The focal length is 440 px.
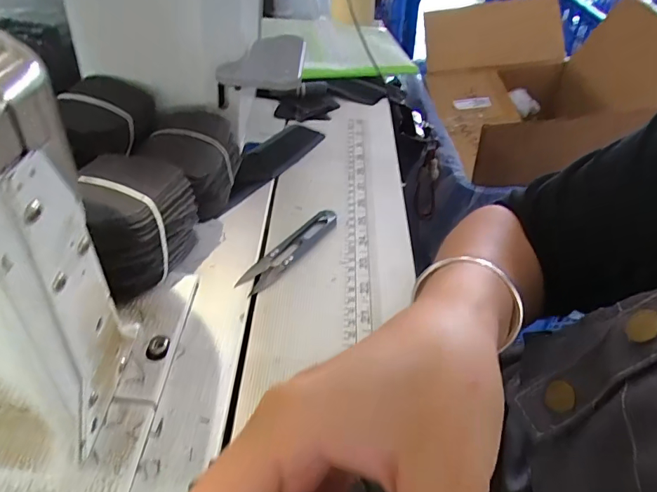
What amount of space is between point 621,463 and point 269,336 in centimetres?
19.7

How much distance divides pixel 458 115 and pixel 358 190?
1.832 ft

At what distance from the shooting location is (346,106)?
52.1 cm

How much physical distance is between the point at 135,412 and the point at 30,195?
138 millimetres

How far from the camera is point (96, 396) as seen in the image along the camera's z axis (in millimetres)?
211

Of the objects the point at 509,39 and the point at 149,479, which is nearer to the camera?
the point at 149,479

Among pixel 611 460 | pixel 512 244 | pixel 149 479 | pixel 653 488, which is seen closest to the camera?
pixel 653 488

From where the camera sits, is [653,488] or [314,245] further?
[314,245]

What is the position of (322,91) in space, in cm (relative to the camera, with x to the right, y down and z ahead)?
(-0.7, -18.4, 52.0)

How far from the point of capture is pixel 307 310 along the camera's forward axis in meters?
0.31

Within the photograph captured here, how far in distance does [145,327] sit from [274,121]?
0.30 metres

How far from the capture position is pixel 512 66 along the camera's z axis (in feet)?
3.25

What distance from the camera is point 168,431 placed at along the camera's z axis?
237 mm

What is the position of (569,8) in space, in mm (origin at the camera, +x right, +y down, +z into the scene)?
(848, -838, 1534)

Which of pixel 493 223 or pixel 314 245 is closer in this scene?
pixel 493 223

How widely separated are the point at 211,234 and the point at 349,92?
29.0cm

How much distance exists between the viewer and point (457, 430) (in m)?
0.12

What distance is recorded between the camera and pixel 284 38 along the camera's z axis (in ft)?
1.32

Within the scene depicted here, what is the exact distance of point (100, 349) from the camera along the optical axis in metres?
0.21

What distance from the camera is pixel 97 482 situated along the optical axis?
0.21 m

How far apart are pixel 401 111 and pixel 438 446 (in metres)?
0.49

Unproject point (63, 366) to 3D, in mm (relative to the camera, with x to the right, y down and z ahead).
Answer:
(-111, 50, 183)

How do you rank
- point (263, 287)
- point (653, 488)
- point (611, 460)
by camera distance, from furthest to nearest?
point (263, 287), point (611, 460), point (653, 488)
